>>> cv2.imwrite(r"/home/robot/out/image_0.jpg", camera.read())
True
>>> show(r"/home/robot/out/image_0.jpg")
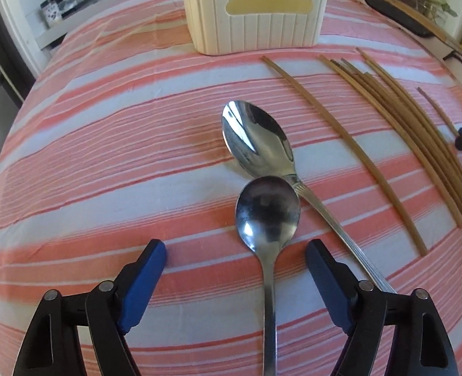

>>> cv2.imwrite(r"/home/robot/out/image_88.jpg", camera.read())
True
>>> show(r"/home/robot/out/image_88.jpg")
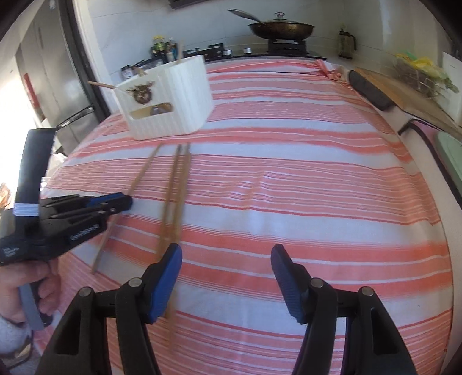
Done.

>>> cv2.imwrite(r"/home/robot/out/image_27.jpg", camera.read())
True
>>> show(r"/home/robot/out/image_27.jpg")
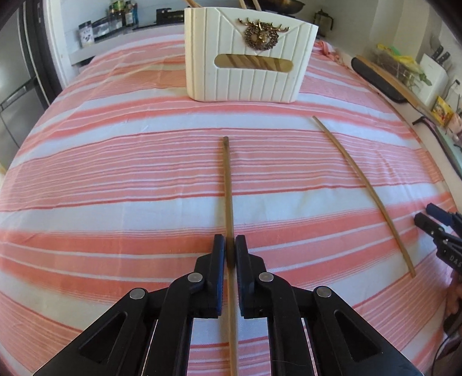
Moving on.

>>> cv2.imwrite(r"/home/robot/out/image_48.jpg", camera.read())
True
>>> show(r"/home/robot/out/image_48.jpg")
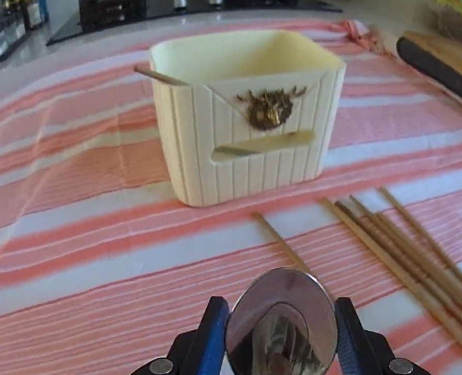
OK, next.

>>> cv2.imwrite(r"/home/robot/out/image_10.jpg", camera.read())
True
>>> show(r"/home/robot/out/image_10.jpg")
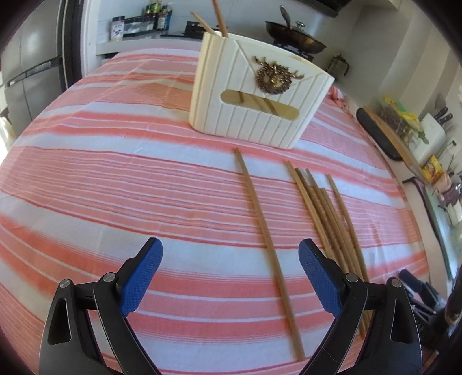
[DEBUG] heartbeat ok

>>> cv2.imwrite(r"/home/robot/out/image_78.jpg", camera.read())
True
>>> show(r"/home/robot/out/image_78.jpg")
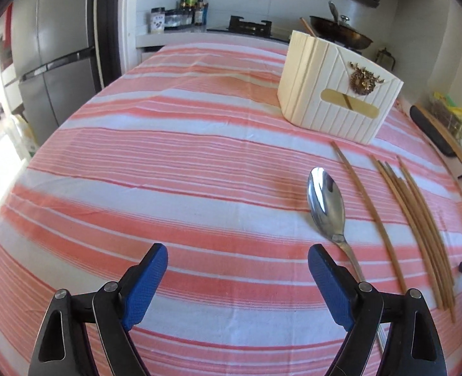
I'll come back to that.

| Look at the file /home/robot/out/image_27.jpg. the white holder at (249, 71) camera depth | 19cm |
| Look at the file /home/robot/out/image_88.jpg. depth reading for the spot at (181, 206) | 19cm |
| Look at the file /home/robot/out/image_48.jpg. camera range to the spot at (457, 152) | 37cm |
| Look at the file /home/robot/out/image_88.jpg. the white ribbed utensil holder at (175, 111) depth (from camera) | 27cm |
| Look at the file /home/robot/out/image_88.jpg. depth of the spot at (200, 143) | 27cm |
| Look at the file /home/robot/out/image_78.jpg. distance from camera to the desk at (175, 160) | 18cm |
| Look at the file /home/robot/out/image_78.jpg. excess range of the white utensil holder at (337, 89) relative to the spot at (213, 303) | 9cm |
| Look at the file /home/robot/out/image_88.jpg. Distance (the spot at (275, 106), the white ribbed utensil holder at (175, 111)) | 19cm |
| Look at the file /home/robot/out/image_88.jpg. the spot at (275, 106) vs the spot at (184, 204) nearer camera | the spot at (184, 204) |
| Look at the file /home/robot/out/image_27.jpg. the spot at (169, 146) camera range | 17cm |
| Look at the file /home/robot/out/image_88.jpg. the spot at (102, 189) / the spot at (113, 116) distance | 45cm |
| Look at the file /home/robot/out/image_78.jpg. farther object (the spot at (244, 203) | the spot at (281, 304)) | the spot at (244, 203) |
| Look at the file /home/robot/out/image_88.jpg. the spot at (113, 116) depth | 54cm |
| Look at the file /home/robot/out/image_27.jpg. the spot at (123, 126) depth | 18cm |
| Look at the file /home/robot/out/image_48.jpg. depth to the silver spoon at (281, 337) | 9cm |
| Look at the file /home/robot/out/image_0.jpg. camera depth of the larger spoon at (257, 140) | 13cm |
